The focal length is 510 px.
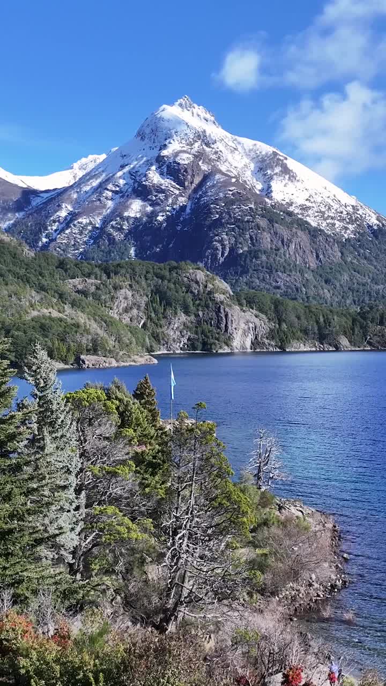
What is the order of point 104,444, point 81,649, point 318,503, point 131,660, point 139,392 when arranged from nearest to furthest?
1. point 131,660
2. point 81,649
3. point 104,444
4. point 318,503
5. point 139,392

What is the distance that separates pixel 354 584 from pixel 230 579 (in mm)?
14657

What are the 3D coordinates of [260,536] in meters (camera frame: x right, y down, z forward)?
(4.82, 13.87, 36.53)

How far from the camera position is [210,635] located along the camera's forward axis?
70.6 ft

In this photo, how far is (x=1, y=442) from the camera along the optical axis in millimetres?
19531

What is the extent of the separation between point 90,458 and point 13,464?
10248 millimetres

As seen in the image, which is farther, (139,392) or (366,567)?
(139,392)

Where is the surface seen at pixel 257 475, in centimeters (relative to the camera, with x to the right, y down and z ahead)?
(649, 1345, 5172)

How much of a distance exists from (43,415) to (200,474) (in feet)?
31.8

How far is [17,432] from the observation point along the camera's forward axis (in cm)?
1978

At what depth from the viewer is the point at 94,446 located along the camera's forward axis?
29.7 metres

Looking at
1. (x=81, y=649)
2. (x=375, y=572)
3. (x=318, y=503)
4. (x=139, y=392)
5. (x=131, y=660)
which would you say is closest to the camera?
(x=131, y=660)

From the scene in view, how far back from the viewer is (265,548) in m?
34.9

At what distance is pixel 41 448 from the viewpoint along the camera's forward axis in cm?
2525

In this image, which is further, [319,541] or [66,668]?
[319,541]

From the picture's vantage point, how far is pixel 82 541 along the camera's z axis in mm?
25812

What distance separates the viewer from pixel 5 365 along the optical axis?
19.6 m

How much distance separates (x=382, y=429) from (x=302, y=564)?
48.3m

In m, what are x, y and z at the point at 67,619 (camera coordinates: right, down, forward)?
(-4.49, 9.87, 18.23)

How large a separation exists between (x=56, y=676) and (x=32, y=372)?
17323 mm

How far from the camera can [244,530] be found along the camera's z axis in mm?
30219

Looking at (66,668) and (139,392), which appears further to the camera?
(139,392)

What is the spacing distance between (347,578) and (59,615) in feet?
77.8
